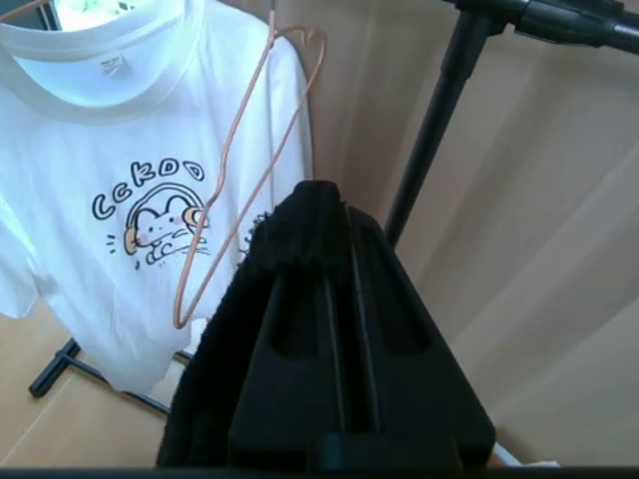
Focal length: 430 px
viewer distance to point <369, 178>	0.708m.
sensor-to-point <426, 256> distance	0.840m.
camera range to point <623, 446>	0.973m.
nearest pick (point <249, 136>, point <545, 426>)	Point <249, 136>.
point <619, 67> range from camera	0.451m.
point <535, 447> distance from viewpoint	1.134m.
